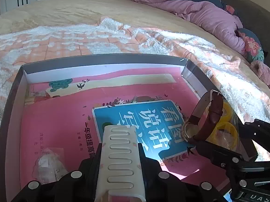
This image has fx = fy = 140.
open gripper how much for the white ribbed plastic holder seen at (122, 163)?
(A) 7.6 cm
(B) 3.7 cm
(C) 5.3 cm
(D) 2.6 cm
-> (D)
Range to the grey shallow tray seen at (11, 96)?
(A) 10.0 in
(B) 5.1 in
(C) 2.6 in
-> (B)
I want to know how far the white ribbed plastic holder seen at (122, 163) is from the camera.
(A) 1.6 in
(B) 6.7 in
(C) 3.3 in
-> (C)
